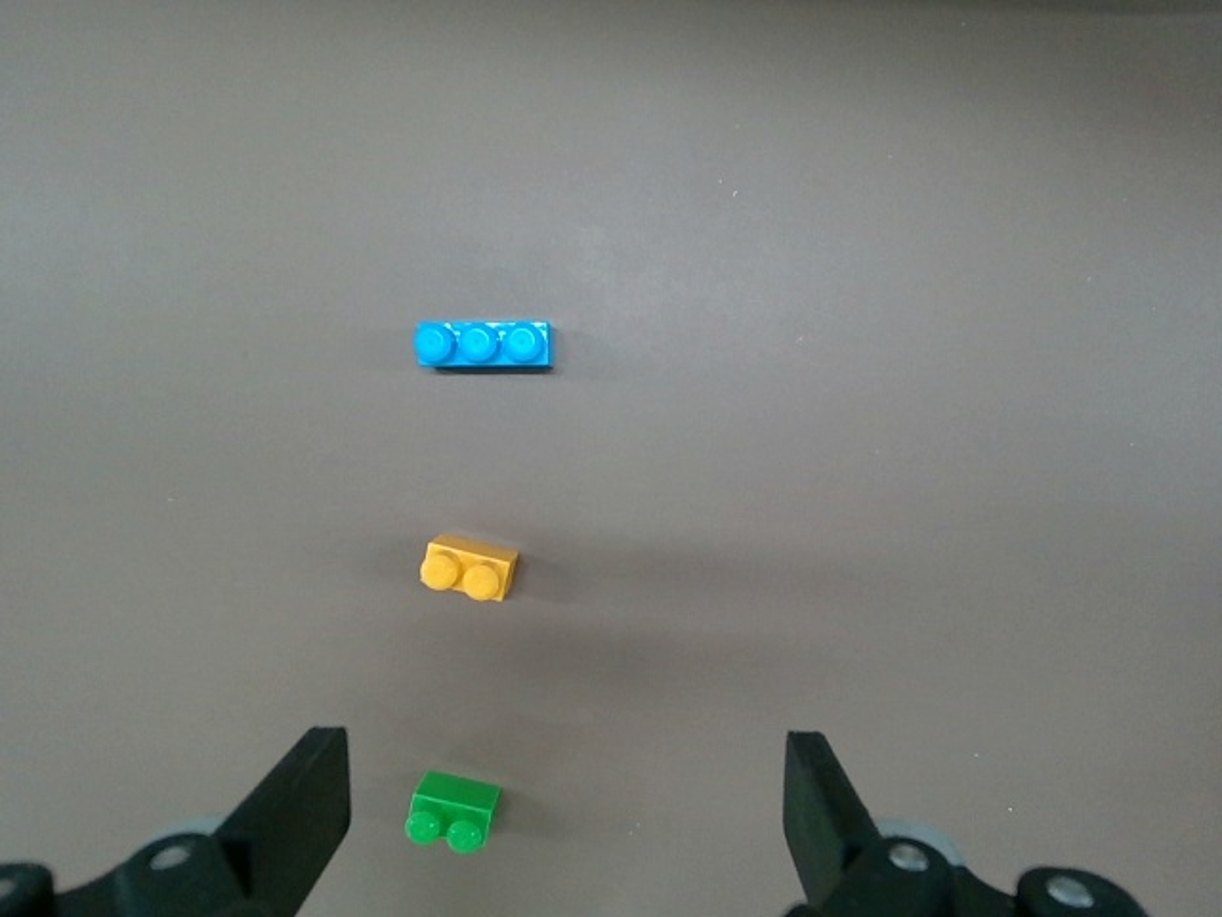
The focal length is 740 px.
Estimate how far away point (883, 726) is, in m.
0.592
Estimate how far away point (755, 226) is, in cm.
55.6
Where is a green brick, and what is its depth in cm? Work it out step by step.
Location: (457, 809)
Edge pixels: (411, 804), (491, 822)
Span in pixels = √((491 − 411)² + (822 − 804)²) = 82 px
Physical span ≈ 6.3 cm
Distance from the camera = focal length × physical span ÷ span in pixels = 740 × 6.3 ÷ 82 = 56.9 cm
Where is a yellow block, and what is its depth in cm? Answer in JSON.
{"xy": [468, 572], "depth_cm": 53.2}
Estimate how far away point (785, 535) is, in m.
0.578
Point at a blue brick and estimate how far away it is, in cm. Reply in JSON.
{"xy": [484, 344], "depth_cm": 52.1}
